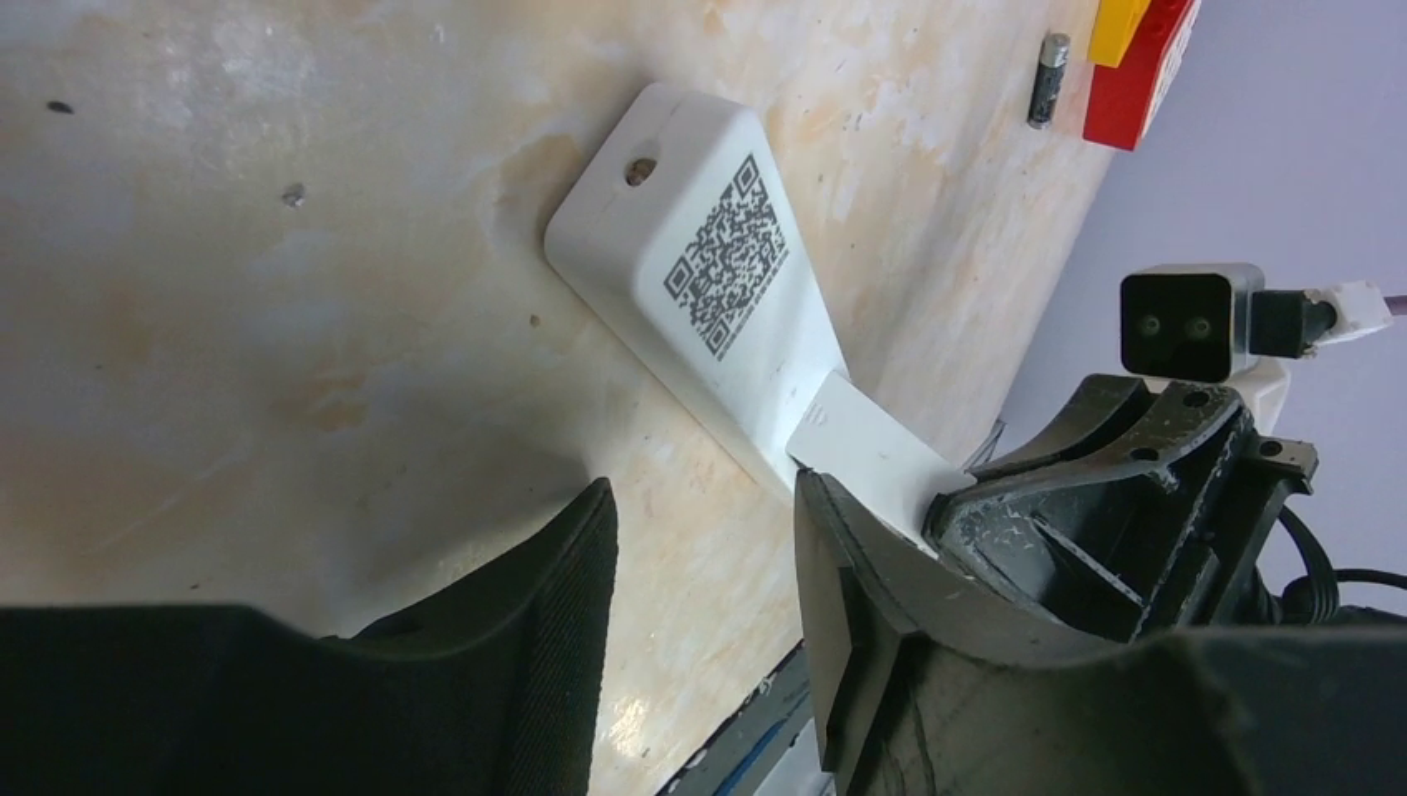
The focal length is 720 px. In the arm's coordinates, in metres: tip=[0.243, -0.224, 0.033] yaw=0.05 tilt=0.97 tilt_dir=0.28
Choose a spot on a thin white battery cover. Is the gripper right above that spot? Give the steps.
Thin white battery cover: at (870, 460)
Spot straight below the gripper: (633, 448)
Offset right in the picture ≈ 0.047 m
Offset up in the picture ≈ -0.019 m
Picture right, in the arm's axes = (cos(yaw), sin(yaw)) = (cos(0.05), sin(0.05)) = (0.999, 0.050)
Picture up, in the arm's axes = (-sin(yaw), cos(yaw)) = (-0.050, 0.999)
Move = offset right × picture right + offset up × picture up = 0.047 × (0.999, 0.050) + (-0.019) × (-0.050, 0.999) = (0.048, -0.017) m
Goal = tip + move = (0.243, -0.224) + (0.048, -0.017) = (0.291, -0.241) m
Distance to move = √(0.048² + (-0.017)²) = 0.051 m
Lined up (within 0.02 m)? 0.051 ≥ 0.02, so no
